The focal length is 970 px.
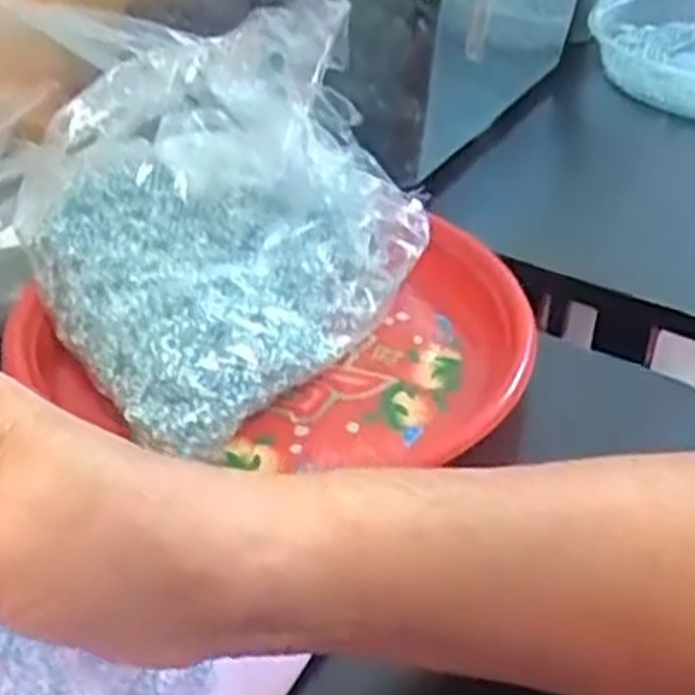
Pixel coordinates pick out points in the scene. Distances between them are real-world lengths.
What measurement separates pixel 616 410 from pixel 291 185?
0.201 metres

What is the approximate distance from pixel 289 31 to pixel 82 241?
13.9cm

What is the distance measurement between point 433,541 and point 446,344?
0.233 m

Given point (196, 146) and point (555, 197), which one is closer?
point (196, 146)

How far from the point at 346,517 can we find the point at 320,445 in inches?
6.80

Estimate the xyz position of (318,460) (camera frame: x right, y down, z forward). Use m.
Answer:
(-0.012, 0.049, 0.420)

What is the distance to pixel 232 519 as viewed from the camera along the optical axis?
0.801ft

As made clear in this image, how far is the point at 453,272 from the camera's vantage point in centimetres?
50.4

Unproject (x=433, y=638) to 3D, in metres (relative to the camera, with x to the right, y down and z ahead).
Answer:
(0.024, 0.083, 0.277)

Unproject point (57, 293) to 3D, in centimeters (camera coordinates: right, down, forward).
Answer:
(-13.8, -2.6, 46.4)

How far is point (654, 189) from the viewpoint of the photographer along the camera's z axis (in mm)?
788

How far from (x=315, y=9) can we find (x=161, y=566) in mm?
294

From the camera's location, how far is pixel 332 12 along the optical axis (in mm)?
438

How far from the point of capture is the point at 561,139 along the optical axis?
0.767 meters

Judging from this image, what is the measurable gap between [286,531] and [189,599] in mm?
29

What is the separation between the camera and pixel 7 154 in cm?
62.1

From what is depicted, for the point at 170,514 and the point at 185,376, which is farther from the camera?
the point at 185,376

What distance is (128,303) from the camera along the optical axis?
429 mm

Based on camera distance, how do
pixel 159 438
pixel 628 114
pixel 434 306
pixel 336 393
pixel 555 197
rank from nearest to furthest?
pixel 159 438 → pixel 336 393 → pixel 434 306 → pixel 628 114 → pixel 555 197

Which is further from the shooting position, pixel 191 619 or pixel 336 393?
pixel 336 393

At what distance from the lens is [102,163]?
1.642ft

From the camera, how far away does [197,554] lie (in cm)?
23.5

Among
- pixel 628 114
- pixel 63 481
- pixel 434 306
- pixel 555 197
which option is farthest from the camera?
pixel 555 197
